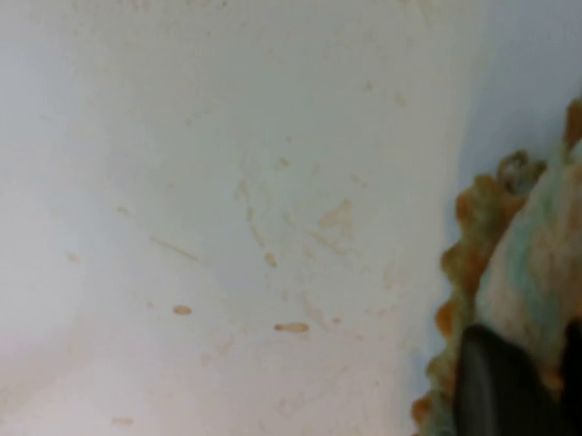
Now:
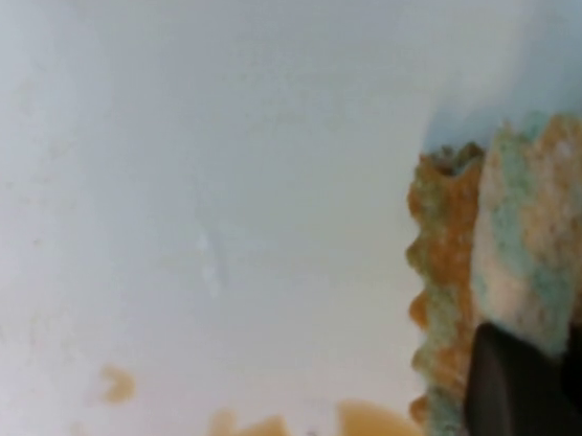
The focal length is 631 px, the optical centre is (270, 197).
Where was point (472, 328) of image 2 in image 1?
moved
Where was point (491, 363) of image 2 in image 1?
on the gripper
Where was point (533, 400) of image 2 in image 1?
on the gripper
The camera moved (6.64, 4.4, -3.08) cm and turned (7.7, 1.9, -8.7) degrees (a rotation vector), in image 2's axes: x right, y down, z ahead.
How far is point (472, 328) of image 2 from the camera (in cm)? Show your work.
Same point in image 1: it moved, so can't triangulate
Depth by eye ≈ 12.1 cm
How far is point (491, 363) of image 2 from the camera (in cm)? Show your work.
Same point in image 1: it moves with the camera, so can't triangulate
Depth by eye ≈ 10.1 cm
